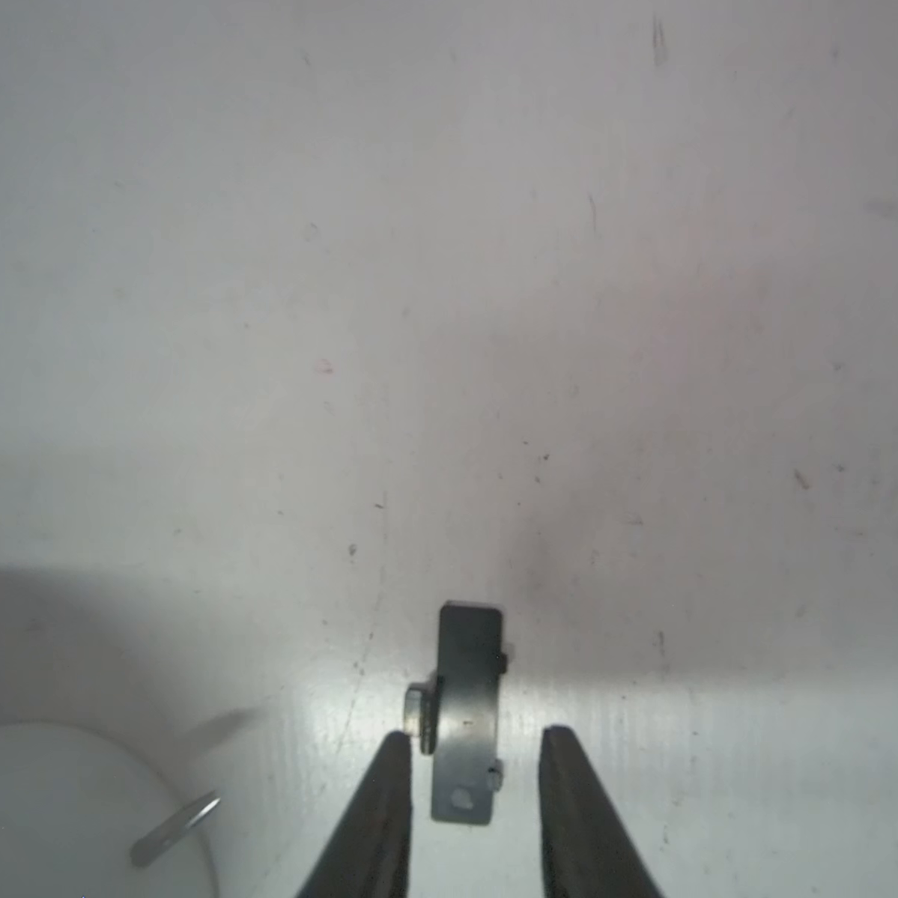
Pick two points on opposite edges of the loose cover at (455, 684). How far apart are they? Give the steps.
Real size ≈ 5.4 cm
Endpoints: (449, 822), (459, 604)
Apparent size = √((459 − 449)² + (822 − 604)²) = 218 px
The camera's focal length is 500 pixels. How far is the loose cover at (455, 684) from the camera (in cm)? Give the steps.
Depth = focal length × real size / apparent size = 500 × 5.4 / 218 = 12.4 cm
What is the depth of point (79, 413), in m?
0.136
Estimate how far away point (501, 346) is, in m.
0.127
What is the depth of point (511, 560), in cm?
12.9
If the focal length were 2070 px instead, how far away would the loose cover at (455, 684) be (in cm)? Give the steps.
Depth = focal length × real size / apparent size = 2070 × 5.4 / 218 = 51.3 cm
